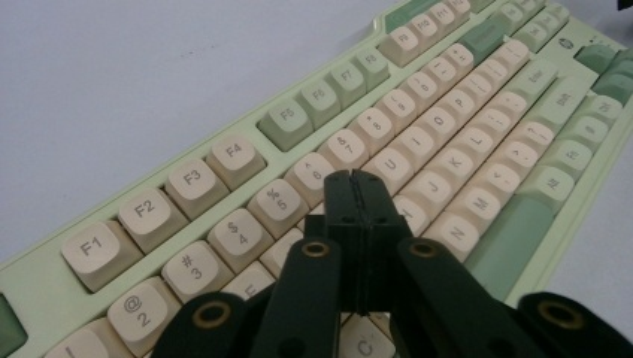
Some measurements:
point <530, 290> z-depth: 12.4 centimetres.
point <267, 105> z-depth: 15.3 centimetres.
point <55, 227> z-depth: 14.5 centimetres.
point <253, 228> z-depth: 11.6 centimetres.
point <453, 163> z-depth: 14.4 centimetres.
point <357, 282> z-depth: 7.7 centimetres.
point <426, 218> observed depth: 13.0 centimetres.
